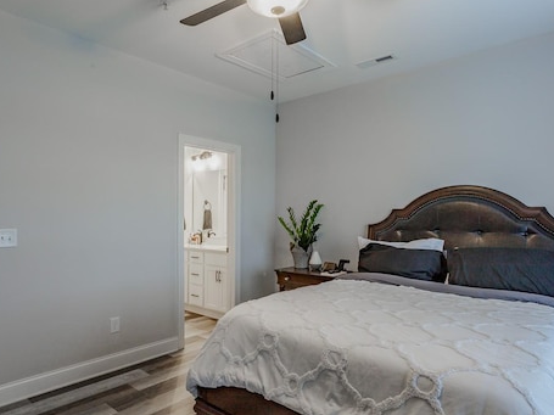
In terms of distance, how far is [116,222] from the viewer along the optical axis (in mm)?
3128

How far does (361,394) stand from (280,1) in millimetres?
1772

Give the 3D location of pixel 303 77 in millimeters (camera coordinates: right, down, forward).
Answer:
(248, -1291, 3926)

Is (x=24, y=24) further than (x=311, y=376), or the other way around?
(x=24, y=24)

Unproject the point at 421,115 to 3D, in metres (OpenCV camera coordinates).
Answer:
(1.33, -0.86, 3.81)

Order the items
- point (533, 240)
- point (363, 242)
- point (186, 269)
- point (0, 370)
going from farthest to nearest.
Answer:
1. point (186, 269)
2. point (363, 242)
3. point (533, 240)
4. point (0, 370)

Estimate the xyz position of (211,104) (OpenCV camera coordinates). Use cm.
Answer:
(-70, -108, 401)

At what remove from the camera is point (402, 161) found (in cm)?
391

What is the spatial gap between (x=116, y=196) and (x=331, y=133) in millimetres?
2420

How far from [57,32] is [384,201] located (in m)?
3.23

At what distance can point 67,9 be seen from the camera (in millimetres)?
2498

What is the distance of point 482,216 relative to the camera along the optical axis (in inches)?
133

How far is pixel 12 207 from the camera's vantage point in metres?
2.51

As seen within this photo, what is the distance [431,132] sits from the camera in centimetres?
376

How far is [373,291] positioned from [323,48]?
1.98m

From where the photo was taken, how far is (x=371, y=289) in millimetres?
2855

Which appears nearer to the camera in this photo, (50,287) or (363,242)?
(50,287)

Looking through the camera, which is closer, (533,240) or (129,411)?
(129,411)

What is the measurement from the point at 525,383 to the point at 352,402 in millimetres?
595

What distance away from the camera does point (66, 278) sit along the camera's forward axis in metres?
2.79

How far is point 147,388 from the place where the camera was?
279 centimetres

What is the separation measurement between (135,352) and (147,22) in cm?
268

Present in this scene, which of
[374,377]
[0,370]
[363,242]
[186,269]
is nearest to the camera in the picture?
[374,377]
